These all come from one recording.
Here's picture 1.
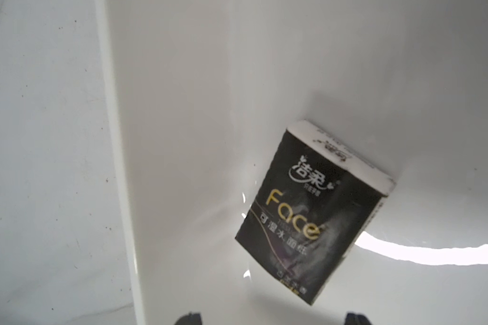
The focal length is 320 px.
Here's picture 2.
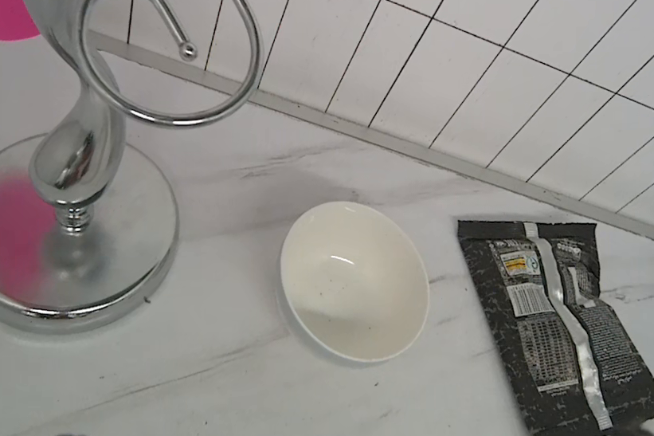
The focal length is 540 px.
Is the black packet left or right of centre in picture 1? right
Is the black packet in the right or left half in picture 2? right
